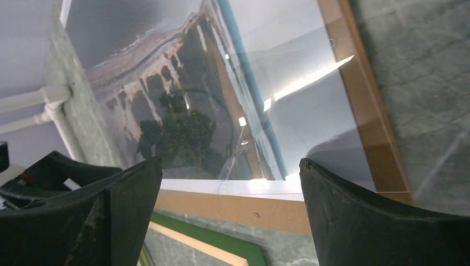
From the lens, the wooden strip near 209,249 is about 26.5 cm away.
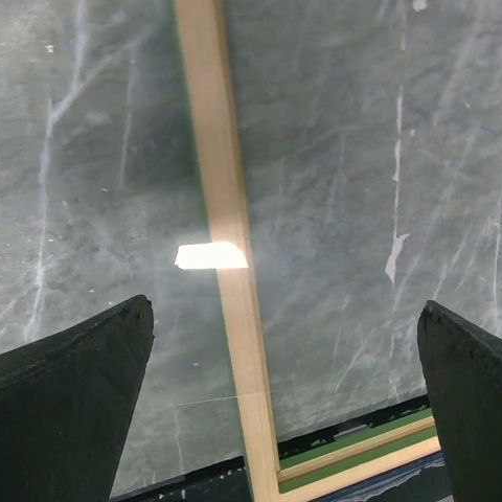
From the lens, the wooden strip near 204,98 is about 17.9 cm away.
